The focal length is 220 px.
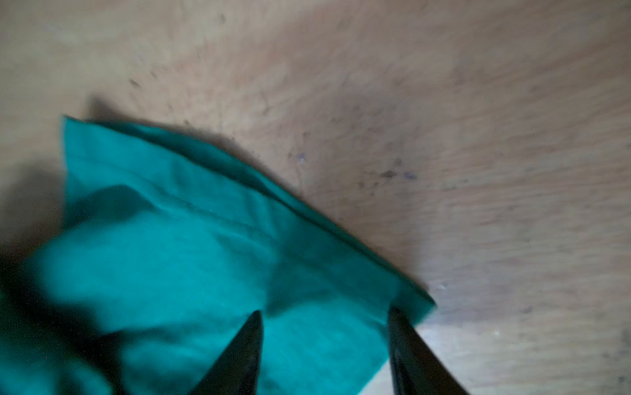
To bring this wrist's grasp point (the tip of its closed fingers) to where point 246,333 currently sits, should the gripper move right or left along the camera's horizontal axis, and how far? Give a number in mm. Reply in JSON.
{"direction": "left", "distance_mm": 23}

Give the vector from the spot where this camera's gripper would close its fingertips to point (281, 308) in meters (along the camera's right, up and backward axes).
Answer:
(-0.014, 0.002, -0.004)

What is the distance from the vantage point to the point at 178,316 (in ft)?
0.35

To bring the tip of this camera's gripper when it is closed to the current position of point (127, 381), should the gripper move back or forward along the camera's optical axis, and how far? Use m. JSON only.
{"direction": "forward", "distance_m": 0.020}

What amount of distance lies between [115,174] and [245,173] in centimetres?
5.9

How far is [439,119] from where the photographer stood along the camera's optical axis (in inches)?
3.37

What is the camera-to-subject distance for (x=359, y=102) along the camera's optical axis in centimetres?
8.8

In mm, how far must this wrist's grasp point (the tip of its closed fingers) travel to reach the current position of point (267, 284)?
24

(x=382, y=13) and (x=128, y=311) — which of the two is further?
(x=128, y=311)

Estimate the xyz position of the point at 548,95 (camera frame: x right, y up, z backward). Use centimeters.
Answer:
(8.4, 3.3, -8.0)

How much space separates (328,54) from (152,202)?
9.5 cm

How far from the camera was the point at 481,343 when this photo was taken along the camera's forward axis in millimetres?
95

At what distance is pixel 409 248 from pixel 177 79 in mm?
120

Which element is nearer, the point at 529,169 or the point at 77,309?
the point at 529,169

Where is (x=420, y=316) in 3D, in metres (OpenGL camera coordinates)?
(0.044, -0.049, -0.093)

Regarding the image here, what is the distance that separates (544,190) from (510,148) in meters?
0.02

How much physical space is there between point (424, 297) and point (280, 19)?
121mm

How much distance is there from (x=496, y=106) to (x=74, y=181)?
18.2 cm

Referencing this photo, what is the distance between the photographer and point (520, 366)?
9.4 cm

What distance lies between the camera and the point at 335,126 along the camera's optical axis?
9.1 centimetres

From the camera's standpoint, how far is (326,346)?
99 millimetres

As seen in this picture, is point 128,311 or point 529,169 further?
point 128,311

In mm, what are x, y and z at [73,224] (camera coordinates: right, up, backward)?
(-114, -14, -104)

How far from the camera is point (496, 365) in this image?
96 mm

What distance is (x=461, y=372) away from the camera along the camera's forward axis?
3.84 inches
